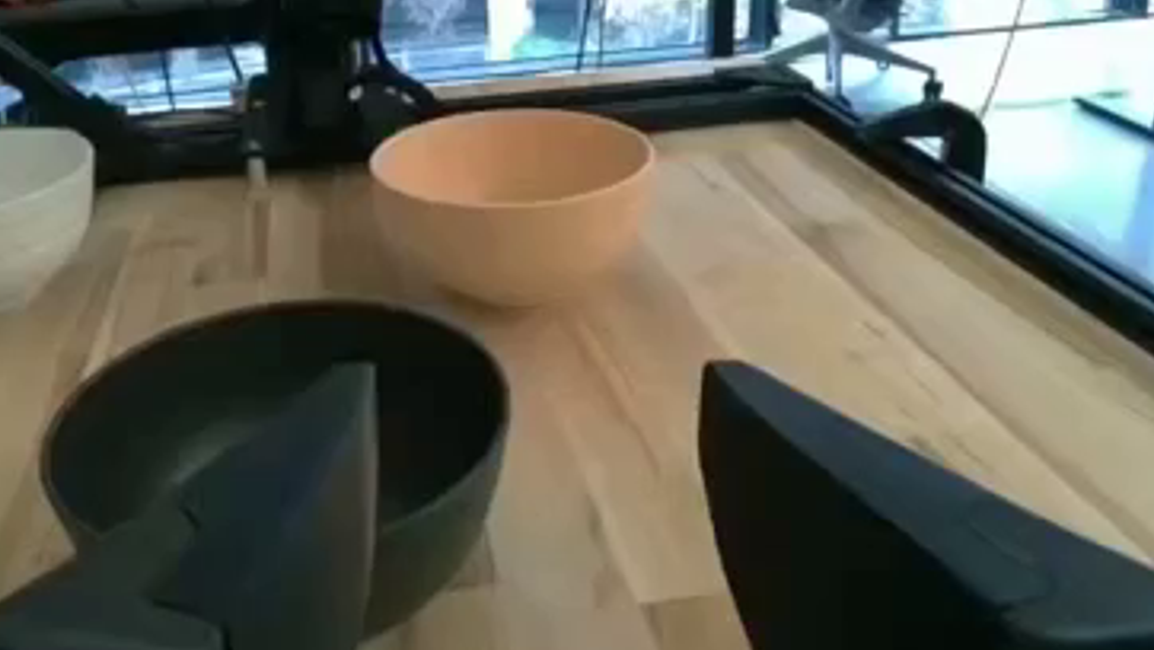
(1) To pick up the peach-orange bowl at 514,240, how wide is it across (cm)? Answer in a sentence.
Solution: The physical width of the peach-orange bowl at 514,240 comes out to 13.5 cm.
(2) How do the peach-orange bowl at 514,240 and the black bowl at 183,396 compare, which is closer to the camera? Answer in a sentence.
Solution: The nearer to the camera, of the peach-orange bowl at 514,240 and the black bowl at 183,396, is the black bowl.
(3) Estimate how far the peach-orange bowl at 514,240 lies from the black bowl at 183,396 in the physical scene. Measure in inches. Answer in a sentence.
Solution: Taking depth into account, the black bowl at 183,396 and the peach-orange bowl at 514,240 are 7.1 in apart.
